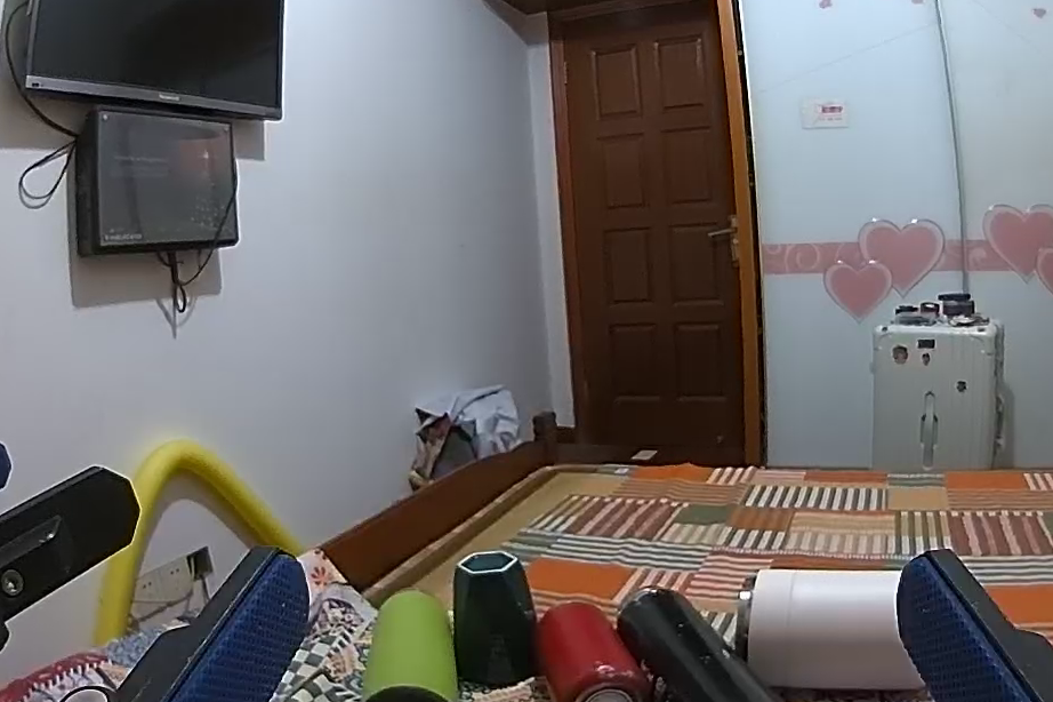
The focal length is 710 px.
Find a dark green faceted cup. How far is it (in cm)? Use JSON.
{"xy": [495, 614], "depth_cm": 48.8}
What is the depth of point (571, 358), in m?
3.229
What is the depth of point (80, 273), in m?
1.104
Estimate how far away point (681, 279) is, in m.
2.971
